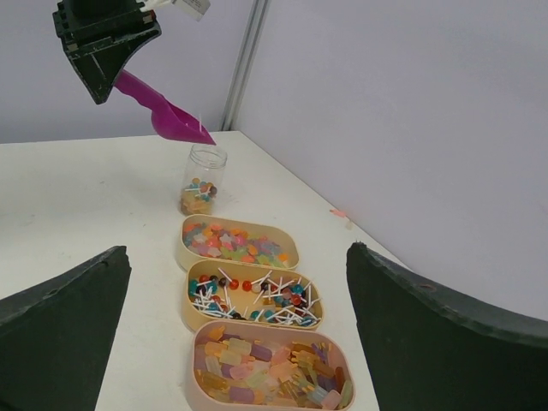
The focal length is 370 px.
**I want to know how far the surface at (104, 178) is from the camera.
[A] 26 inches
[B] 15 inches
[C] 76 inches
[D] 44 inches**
A

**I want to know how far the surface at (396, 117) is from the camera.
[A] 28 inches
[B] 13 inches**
A

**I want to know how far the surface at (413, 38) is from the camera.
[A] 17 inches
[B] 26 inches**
B

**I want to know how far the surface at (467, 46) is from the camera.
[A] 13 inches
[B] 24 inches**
B

